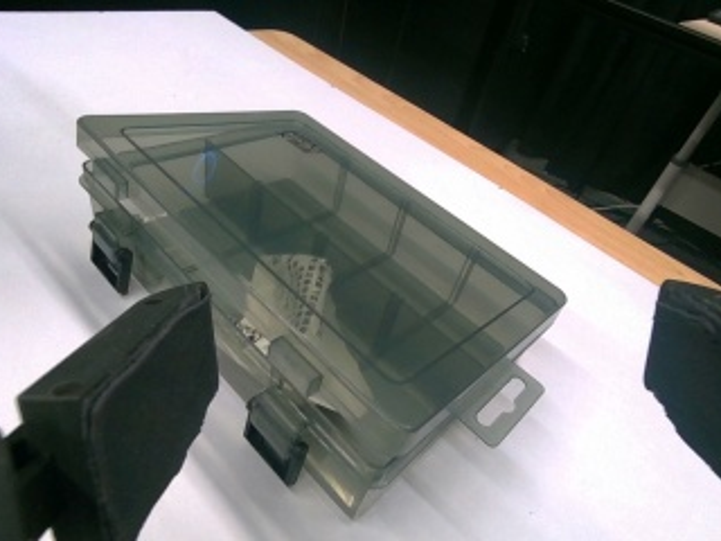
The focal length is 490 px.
Input: Of the box at 307,260 and the surface at 672,357, which lies nearer to the camera?
Output: surface at 672,357
Input: Tell me how far into the scene the surface at 75,339 sits, measured from the camera. Measure in inches.
Output: 8.2
Input: Give me the range from the camera to the surface at 131,199. Measure in inches.
Output: 8.0
Input: Say the depth of the surface at 120,118. Measure in inches.
Output: 9.2
Input: In this image, which is closer: the surface at 695,377 or the surface at 629,75?
Output: surface at 695,377
Input: Looking at this photo, what's the depth of the surface at 708,429? Measure in inches.
Output: 3.0
